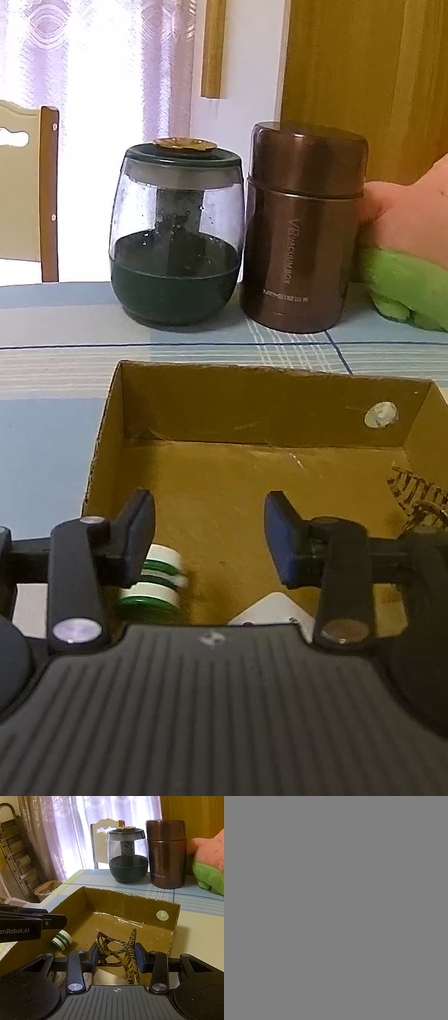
Q1. What's the camera depth reading for the spot at pixel (x=7, y=837)? Give it in cm. Write numbers in words.
A1. One hundred thirty-six centimetres

Q2. Say whether the cardboard box @ (x=128, y=898) is located less than 50 centimetres from the camera that shot this. Answer yes or no.
A2. Yes

Q3. Work out how far the spot at pixel (x=14, y=844) is from the camera's viewpoint. Give it in cm. Write numbers in words.
A3. One hundred fifty centimetres

